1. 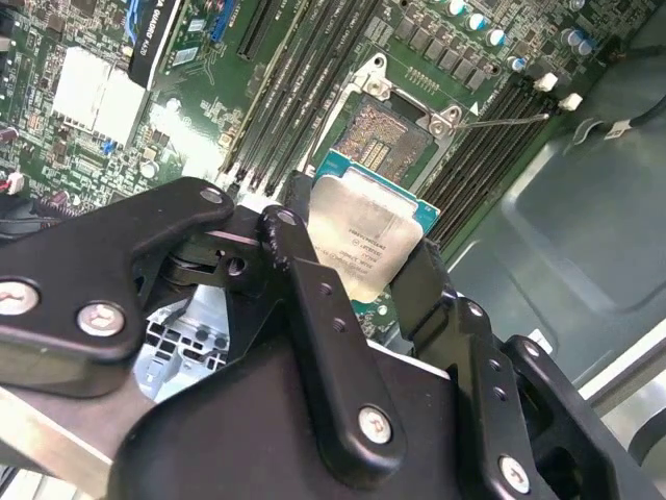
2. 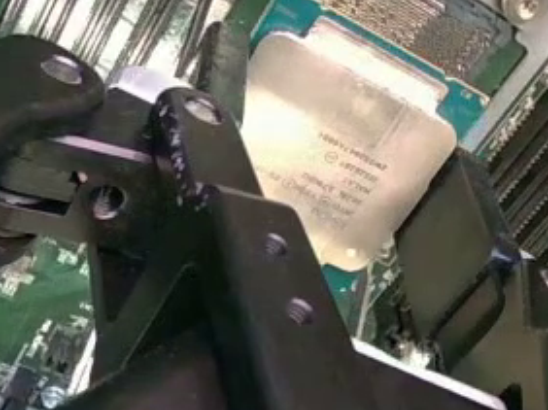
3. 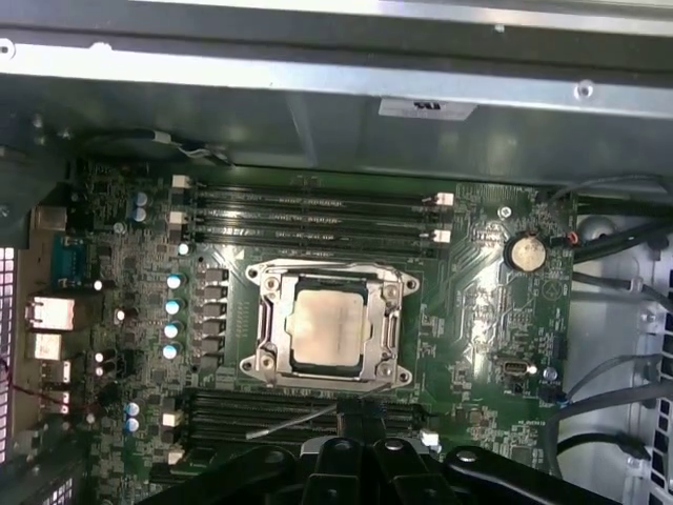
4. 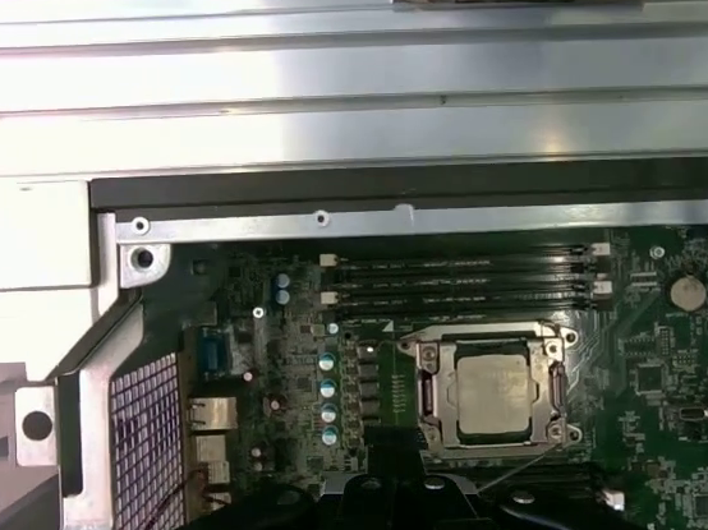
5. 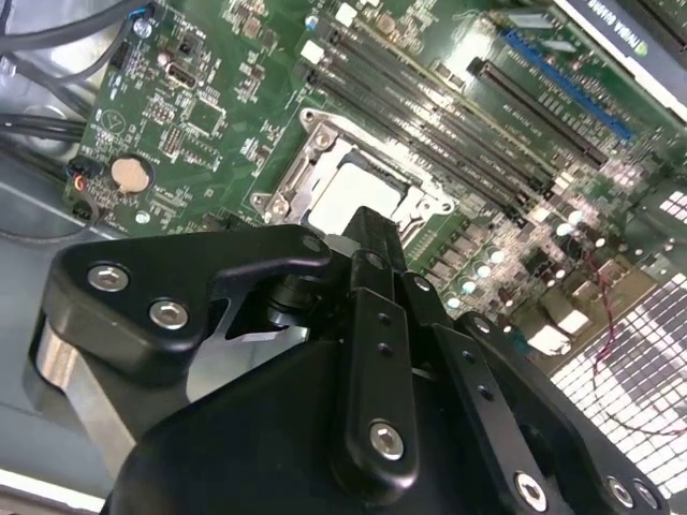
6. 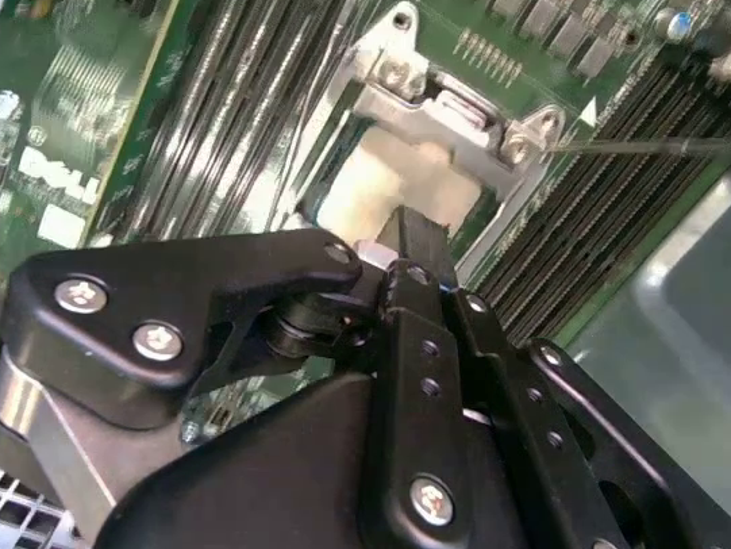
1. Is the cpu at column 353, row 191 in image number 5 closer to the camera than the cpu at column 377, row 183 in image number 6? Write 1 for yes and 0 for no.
0
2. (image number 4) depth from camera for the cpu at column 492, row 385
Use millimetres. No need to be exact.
282
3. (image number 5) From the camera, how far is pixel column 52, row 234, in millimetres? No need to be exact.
228
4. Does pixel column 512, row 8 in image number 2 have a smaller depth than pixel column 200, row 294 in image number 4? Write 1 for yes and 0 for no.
1
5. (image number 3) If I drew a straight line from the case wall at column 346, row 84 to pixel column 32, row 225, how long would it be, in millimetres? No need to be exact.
209
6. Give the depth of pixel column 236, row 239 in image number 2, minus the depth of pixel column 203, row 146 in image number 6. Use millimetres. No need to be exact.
-89
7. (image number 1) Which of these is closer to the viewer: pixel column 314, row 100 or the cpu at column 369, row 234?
cpu at column 369, row 234
